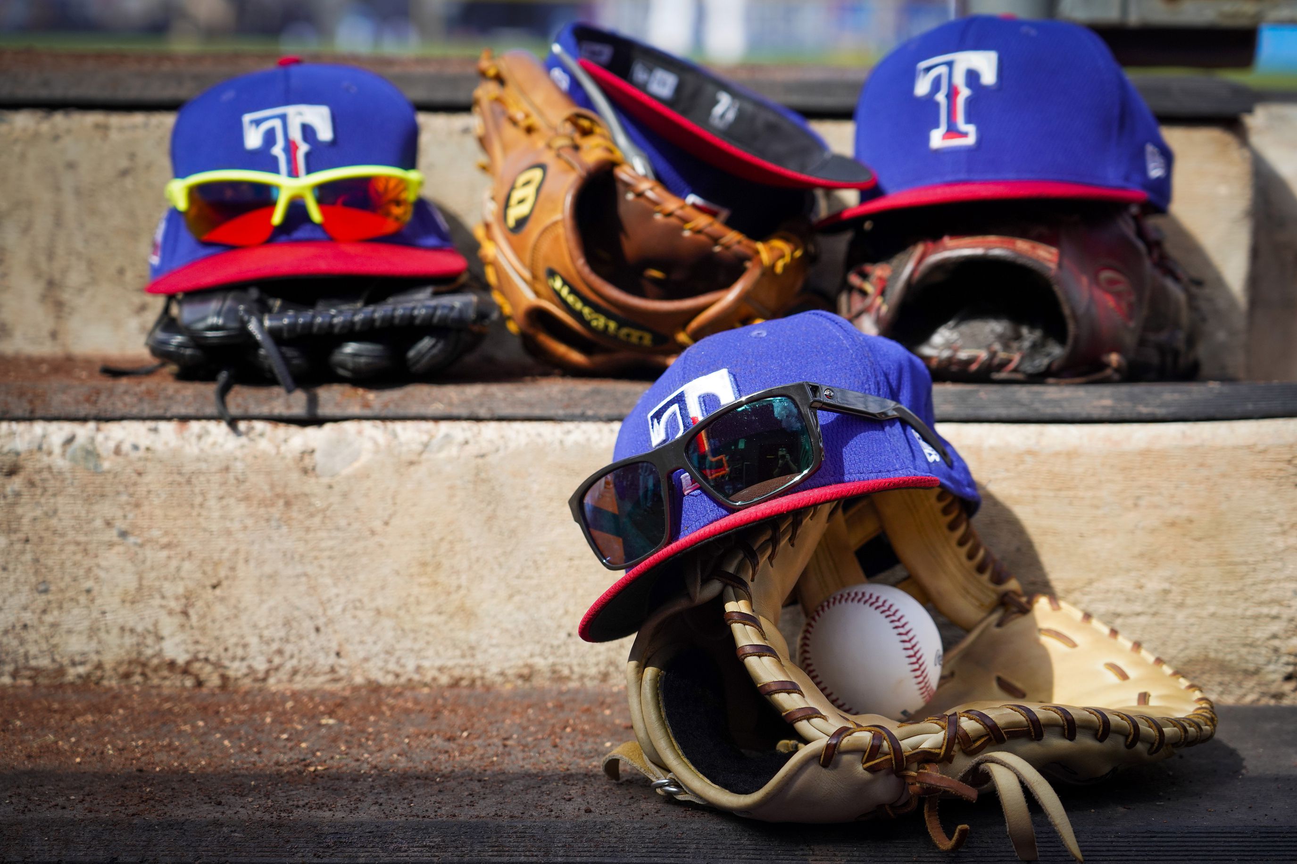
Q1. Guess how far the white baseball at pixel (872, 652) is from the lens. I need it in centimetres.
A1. Approximately 58.3 cm

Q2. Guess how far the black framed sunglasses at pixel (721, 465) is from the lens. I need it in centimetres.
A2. Approximately 53.8 cm

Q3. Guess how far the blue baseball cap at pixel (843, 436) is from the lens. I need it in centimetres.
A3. Approximately 55.1 cm

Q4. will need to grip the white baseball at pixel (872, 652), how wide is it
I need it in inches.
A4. Approximately 2.9 in

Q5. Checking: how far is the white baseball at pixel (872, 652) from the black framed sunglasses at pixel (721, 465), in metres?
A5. Approximately 0.131 m

